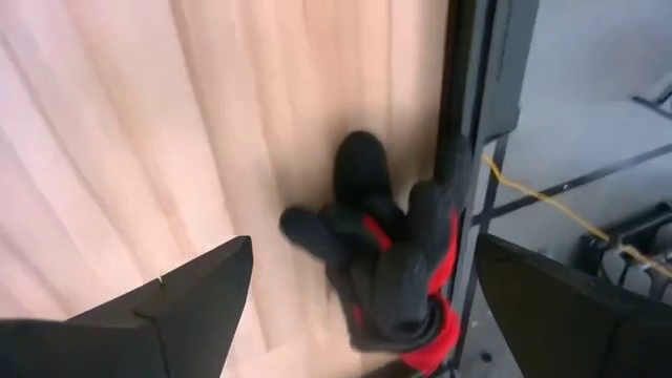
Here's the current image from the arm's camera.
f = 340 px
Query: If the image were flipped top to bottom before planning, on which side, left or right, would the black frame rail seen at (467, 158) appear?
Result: Right
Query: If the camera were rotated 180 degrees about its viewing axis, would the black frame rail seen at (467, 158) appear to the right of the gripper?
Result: No
